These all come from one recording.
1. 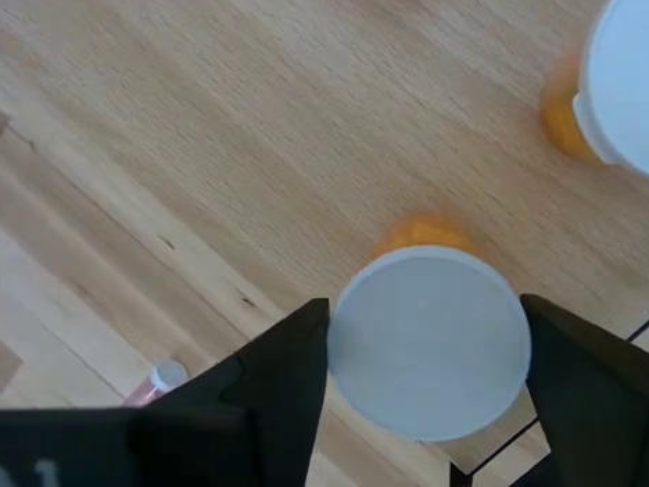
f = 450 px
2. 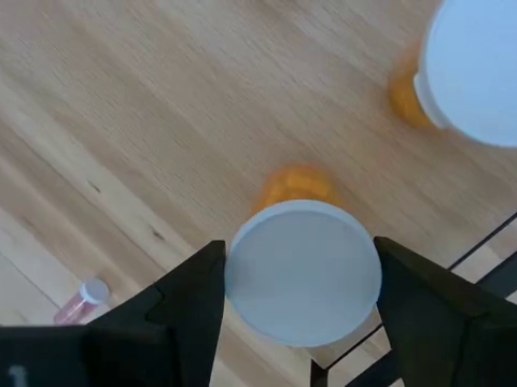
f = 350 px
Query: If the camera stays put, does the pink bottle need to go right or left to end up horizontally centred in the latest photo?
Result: Right.
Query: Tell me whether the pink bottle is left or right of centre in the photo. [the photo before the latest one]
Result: Left.
